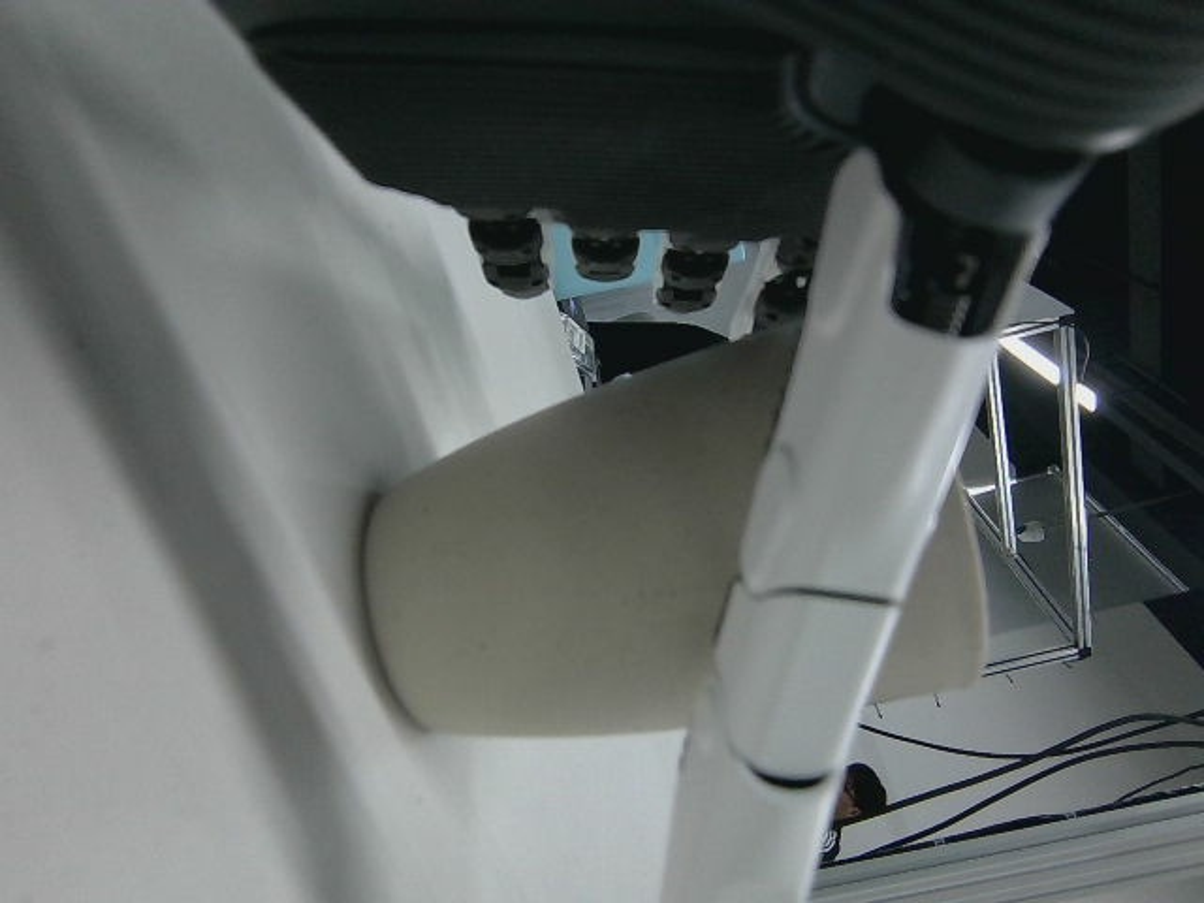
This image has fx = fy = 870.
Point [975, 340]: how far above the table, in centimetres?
9.9 cm.

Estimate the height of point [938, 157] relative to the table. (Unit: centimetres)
9.8 cm.

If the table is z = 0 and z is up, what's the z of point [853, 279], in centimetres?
8.9 cm.

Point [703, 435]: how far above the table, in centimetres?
7.0 cm.

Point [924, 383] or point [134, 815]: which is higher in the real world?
Point [924, 383].

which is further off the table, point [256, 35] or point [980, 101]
Point [980, 101].

